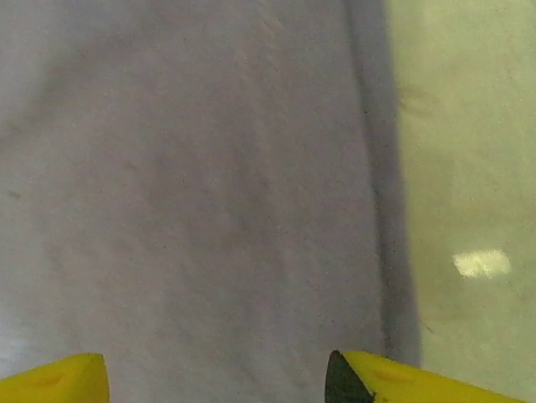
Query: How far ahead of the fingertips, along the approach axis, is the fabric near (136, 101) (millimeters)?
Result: Approx. 38mm.
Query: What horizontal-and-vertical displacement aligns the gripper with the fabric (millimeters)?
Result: It needs 18mm left and 45mm up.
